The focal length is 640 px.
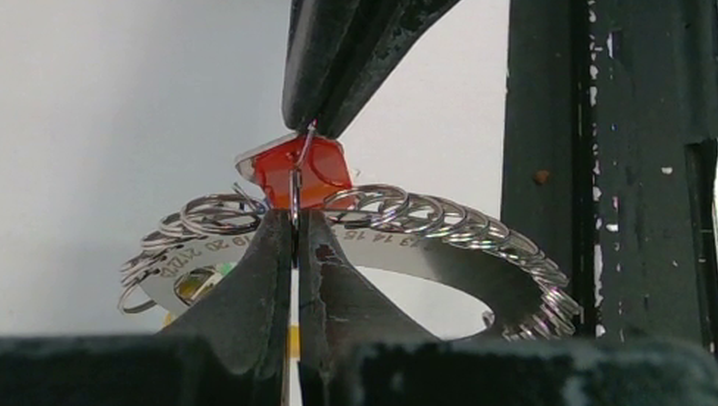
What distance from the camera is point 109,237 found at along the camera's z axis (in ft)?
1.037

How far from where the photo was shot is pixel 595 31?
329 mm

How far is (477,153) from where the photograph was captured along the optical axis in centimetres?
31.3

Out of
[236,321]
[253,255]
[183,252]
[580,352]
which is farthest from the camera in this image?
[183,252]

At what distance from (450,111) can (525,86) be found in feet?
0.140

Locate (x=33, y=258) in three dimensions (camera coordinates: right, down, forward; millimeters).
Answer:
(-168, 29, 316)

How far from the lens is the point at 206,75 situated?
349 mm

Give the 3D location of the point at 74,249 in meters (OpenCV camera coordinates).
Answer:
(-0.146, 0.024, 0.316)

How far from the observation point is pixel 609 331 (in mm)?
273

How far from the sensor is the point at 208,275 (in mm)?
183

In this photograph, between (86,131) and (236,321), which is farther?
(86,131)

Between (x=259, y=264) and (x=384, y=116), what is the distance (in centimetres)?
22.8

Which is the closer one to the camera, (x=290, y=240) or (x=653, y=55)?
(x=290, y=240)

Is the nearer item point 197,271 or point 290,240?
point 290,240

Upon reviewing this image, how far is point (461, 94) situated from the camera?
0.327m

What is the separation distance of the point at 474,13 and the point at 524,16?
0.092ft

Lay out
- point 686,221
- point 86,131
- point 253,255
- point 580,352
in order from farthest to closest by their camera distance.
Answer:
point 86,131
point 686,221
point 253,255
point 580,352

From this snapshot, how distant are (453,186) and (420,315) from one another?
6.4 cm

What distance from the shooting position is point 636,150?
0.991ft

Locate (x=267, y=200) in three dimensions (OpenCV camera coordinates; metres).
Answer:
(-0.024, -0.001, 0.161)

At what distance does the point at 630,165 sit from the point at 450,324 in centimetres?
11.0

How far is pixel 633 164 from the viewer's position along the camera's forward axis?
0.300m

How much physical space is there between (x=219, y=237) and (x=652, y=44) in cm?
25.5
